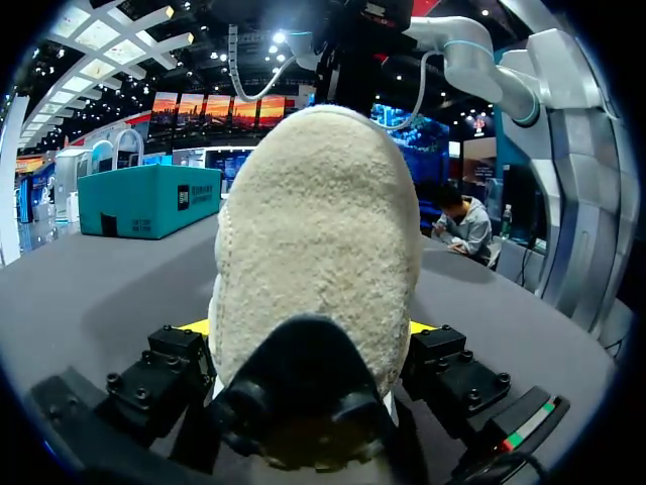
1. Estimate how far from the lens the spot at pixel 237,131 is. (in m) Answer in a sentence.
The spot at pixel 237,131 sits about 4.17 metres away.
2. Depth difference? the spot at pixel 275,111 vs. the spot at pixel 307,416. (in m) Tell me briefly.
4.15 metres farther.
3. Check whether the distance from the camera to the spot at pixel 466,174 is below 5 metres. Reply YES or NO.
YES
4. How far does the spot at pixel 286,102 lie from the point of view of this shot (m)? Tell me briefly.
Somewhere near 4.15 metres.
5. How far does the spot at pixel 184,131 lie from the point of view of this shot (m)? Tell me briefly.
3.85 metres, roughly.
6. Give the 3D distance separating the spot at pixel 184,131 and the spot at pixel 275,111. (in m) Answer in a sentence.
I'd say 2.24 metres.
